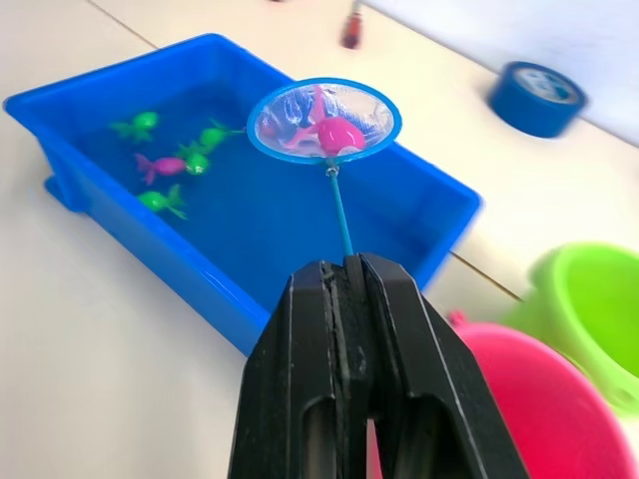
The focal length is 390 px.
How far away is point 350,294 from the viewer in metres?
0.075

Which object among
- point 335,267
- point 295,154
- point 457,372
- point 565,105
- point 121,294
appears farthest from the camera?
point 565,105

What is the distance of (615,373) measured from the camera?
0.217 meters

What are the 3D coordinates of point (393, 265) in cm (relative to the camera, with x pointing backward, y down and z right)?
(-7.9, 0.6, 1.5)

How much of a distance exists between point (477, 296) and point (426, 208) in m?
0.088

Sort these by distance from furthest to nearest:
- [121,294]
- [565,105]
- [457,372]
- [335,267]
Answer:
[565,105] → [121,294] → [335,267] → [457,372]

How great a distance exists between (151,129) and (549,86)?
534 millimetres

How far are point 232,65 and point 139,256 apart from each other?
20.6 cm

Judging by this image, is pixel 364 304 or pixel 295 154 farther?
pixel 295 154

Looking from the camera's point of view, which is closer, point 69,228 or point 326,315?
point 326,315

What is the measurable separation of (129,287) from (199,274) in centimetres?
8.7

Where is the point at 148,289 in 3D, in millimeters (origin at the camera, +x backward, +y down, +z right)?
(-282, 39, -124)

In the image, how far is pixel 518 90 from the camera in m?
0.524

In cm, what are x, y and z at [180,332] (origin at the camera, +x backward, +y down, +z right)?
(-26.7, 6.6, -9.6)

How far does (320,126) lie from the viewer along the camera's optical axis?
203 mm

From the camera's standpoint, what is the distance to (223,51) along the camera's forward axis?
377 millimetres

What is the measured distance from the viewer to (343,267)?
0.279 ft

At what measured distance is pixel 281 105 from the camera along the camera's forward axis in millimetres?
212

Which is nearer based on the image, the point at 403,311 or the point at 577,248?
the point at 403,311

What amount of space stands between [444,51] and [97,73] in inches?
21.61

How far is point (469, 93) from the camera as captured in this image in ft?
1.899

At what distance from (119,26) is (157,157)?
0.293 metres

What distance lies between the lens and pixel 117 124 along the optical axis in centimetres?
33.5
